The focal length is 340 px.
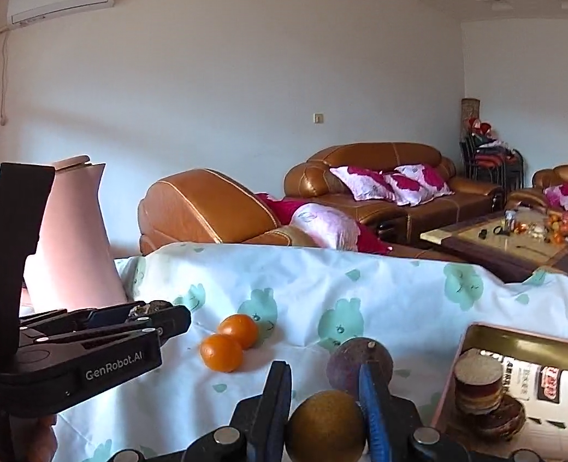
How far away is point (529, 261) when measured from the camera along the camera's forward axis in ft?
3.937

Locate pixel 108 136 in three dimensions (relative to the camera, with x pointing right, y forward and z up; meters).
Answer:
(-1.203, 2.025, 0.684)

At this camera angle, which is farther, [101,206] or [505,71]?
[505,71]

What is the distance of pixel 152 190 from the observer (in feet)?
5.221

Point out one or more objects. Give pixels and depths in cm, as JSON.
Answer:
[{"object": "round olive-brown fruit", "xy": [325, 434], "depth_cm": 8.5}, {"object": "pink-walled gold tin box", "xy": [564, 354], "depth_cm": 18.8}]

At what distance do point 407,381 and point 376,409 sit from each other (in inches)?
7.44

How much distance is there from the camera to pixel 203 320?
1.146ft

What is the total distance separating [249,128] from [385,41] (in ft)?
6.147

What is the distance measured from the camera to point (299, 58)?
8.661ft

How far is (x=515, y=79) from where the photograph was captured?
324.0cm

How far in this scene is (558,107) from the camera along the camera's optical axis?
9.313ft

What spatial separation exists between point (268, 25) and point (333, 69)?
2.411 ft

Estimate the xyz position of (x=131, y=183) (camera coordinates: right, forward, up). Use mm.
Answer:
(-1064, 2172, 361)

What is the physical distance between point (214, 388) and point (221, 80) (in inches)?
98.31

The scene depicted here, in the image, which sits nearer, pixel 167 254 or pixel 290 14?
pixel 167 254

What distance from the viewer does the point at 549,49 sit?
2.723m

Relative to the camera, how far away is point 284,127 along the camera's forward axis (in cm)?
270.7

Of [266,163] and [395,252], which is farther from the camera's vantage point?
[266,163]
